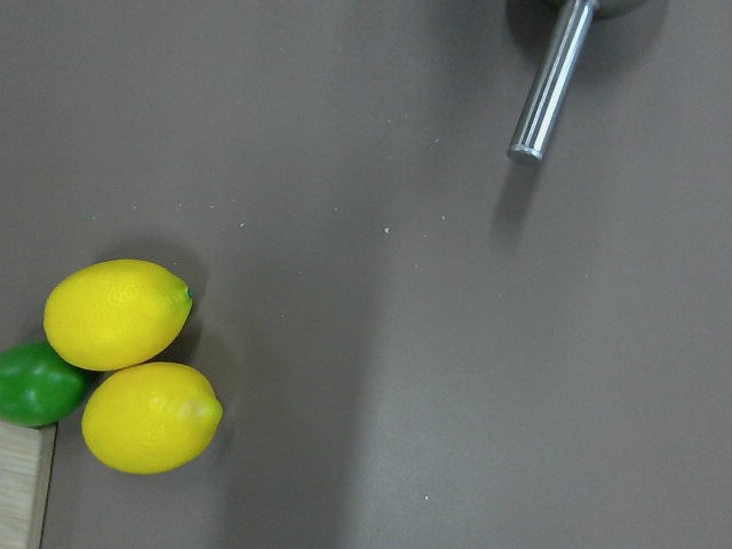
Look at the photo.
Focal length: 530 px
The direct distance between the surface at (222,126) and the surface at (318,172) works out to 73 mm.
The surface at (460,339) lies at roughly 342 mm from the camera.
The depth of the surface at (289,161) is 353 mm.
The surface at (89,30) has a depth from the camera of 368 mm.
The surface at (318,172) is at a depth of 351 mm.
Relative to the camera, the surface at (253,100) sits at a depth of 355 mm.
